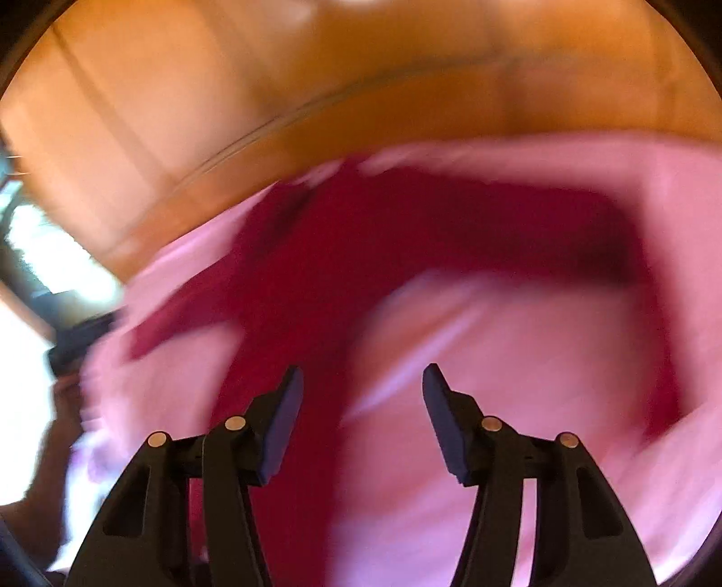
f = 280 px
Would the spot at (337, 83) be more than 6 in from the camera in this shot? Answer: Yep.
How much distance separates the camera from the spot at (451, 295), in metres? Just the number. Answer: 0.244
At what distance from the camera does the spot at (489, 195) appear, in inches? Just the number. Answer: 11.4
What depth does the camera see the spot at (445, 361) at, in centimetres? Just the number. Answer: 21.5
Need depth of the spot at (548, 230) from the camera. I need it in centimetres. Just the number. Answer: 23.6
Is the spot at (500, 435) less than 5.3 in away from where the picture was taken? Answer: Yep.
